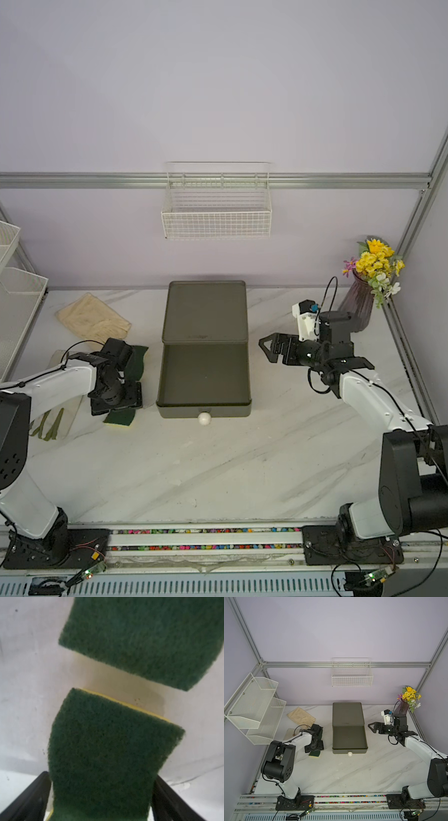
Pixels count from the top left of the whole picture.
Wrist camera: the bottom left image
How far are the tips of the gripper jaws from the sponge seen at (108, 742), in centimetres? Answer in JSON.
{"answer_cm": 4.2}

